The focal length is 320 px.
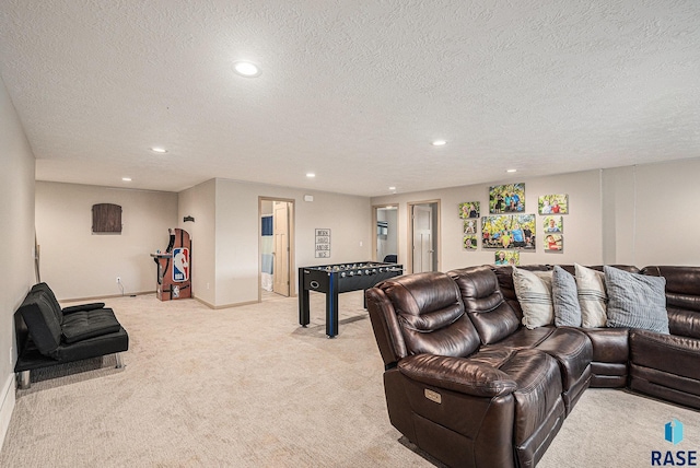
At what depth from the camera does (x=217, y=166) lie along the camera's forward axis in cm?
480

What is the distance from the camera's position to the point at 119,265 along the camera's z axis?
704cm

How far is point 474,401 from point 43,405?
10.5 feet

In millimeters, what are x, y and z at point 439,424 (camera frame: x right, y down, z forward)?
(494, 1058, 1795)

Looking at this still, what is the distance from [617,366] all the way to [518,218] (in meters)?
3.48

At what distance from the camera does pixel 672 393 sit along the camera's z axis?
8.24 feet

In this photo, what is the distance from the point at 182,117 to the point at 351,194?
5.31 m

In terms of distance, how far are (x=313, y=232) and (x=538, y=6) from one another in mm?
6176

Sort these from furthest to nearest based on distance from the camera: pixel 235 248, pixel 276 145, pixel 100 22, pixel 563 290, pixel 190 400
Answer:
pixel 235 248 > pixel 276 145 > pixel 563 290 > pixel 190 400 > pixel 100 22

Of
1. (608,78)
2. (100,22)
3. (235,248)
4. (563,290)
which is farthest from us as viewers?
(235,248)

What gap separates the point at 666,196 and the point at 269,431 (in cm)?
576

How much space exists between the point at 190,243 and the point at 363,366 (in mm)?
5055

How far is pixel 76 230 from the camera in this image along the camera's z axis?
6.58 metres

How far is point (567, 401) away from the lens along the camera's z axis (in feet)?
7.19

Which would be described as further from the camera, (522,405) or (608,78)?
(608,78)

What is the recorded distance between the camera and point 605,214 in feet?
16.4

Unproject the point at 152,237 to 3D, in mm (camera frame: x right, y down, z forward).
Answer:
(-4542, 88, 7453)

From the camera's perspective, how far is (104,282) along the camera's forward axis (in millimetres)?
6895

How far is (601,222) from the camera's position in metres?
5.01

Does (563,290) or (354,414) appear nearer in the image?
(354,414)

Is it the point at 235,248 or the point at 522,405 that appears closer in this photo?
the point at 522,405

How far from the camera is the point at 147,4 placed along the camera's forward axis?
1.45 meters

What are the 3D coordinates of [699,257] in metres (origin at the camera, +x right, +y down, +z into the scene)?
(4.66, 0.31, 4.32)
